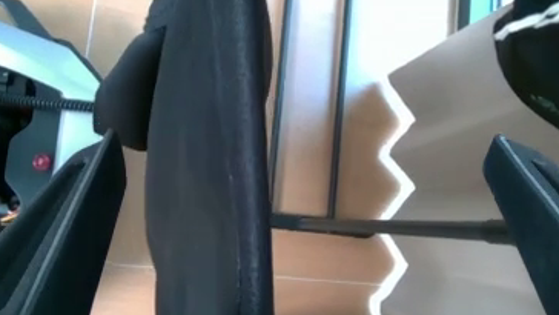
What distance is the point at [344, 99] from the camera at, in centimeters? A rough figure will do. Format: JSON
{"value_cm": 129}

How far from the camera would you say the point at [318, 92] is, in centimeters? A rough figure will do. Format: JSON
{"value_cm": 127}

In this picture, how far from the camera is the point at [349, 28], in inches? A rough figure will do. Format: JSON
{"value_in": 51}

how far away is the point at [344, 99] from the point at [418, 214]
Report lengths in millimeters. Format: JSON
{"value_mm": 344}

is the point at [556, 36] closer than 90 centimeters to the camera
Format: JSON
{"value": true}

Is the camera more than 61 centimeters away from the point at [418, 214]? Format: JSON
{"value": true}

